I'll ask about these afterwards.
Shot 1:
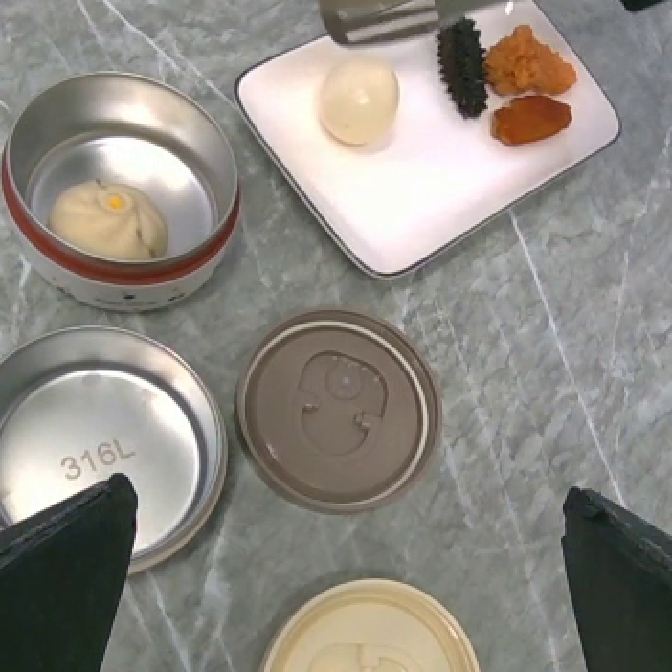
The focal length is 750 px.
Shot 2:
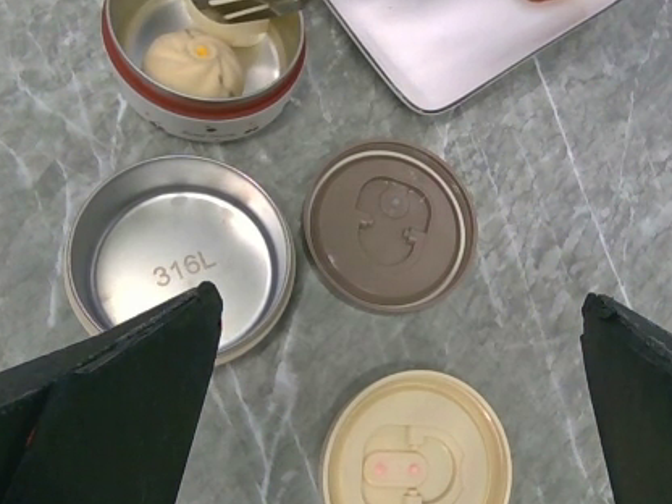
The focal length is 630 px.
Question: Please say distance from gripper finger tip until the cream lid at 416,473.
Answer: around 26.6 cm

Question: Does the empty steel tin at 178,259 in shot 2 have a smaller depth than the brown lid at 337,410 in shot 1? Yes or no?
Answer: yes

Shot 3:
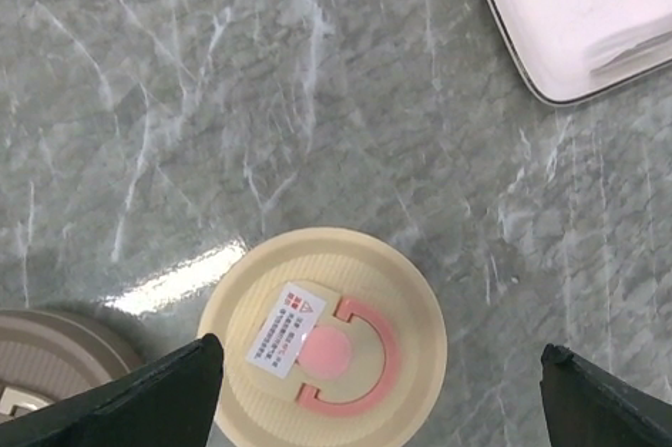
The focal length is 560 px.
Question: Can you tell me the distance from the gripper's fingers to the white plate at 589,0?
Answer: around 30.4 cm

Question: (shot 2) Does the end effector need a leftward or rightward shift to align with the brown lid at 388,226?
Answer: left

